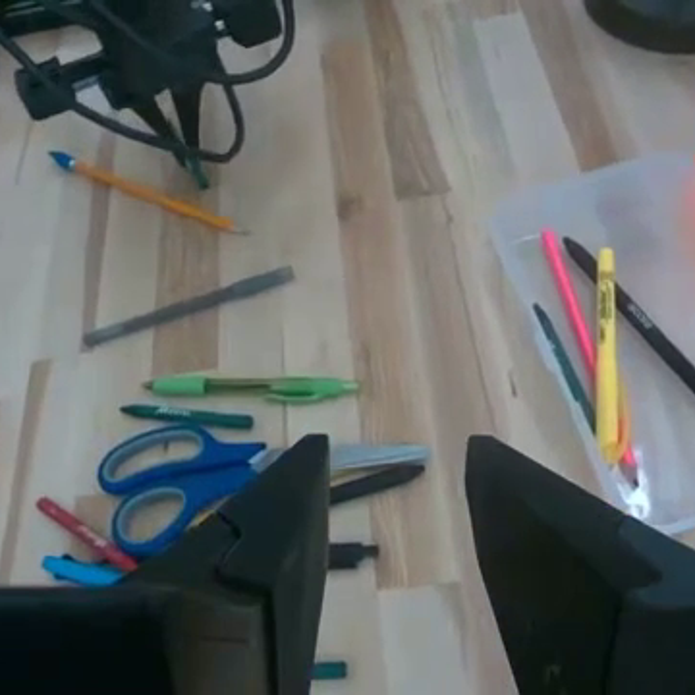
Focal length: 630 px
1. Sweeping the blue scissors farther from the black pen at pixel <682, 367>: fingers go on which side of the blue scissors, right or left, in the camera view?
Right.
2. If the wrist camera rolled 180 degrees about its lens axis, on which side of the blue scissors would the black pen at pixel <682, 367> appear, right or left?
Left.
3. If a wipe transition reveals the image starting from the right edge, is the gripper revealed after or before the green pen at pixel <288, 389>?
Before.
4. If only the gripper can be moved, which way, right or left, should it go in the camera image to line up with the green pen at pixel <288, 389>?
Left.
